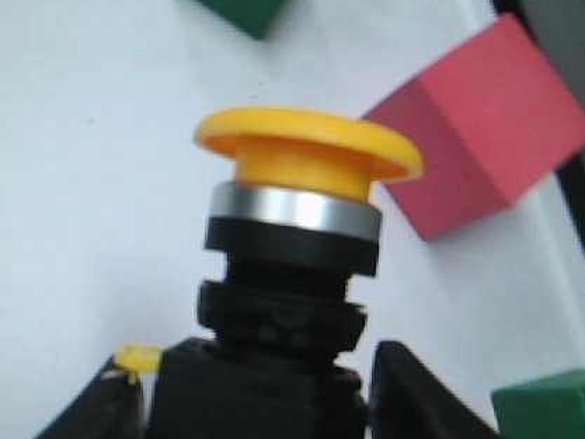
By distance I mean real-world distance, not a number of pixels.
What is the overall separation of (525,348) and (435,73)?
0.462 feet

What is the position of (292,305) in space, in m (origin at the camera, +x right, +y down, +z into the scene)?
(0.000, 0.013, 0.104)

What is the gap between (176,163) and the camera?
0.273 meters

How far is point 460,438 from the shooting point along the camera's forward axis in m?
0.085

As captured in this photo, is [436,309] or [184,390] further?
[436,309]

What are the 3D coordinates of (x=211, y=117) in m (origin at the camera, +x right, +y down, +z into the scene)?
(-0.013, -0.017, 0.113)

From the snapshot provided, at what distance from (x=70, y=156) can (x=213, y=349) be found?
0.168 metres

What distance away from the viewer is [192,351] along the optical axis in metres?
0.111

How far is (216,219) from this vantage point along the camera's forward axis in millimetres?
112

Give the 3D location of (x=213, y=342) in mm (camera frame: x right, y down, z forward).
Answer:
(-13, 20, 112)

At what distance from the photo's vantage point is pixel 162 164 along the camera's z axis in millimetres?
270

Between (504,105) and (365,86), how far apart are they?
70 mm

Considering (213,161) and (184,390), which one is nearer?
(184,390)

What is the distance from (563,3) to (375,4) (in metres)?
0.087

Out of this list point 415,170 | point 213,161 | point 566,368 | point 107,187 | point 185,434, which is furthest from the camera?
point 566,368

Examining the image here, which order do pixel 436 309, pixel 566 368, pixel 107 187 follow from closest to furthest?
pixel 107 187 < pixel 436 309 < pixel 566 368

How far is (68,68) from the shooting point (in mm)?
264

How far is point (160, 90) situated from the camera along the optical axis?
277mm

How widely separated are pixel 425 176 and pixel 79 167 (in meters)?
0.138

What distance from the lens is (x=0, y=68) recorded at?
0.253 m

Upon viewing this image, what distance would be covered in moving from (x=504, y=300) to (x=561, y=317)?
0.033 metres

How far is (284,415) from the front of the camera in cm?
9.7
